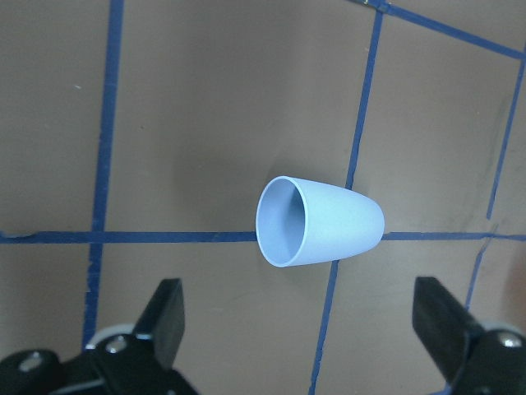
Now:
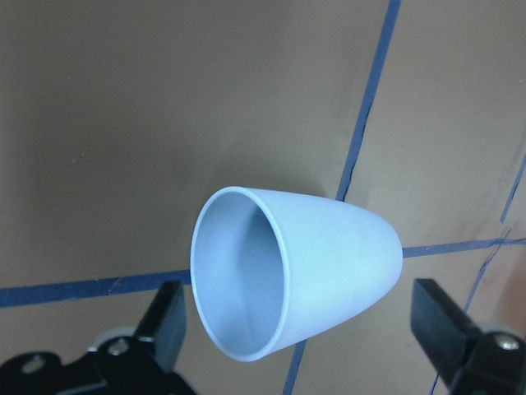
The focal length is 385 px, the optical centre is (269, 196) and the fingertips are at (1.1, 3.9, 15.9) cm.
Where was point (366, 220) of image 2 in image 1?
[362, 201]
